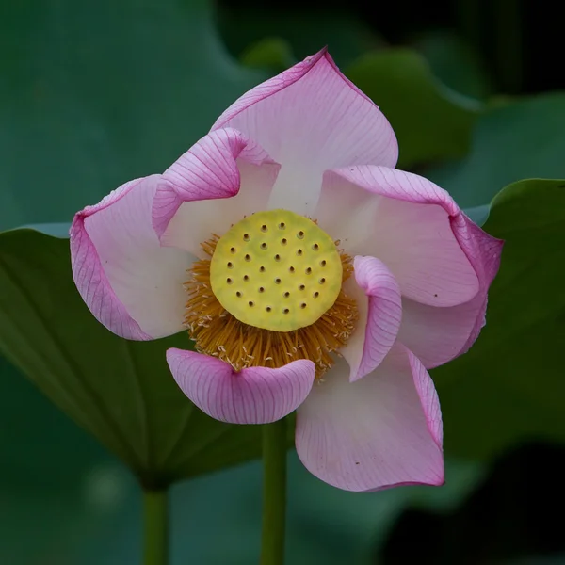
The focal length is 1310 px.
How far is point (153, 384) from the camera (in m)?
0.634
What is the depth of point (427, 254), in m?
0.536
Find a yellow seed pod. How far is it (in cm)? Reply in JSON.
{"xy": [276, 271], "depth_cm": 54.3}
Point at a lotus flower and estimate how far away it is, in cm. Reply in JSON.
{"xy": [297, 276], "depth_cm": 53.8}
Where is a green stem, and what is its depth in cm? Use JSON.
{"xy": [155, 527], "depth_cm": 67.8}
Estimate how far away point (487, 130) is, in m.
0.878
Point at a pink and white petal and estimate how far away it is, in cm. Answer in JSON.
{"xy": [312, 128], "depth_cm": 54.1}
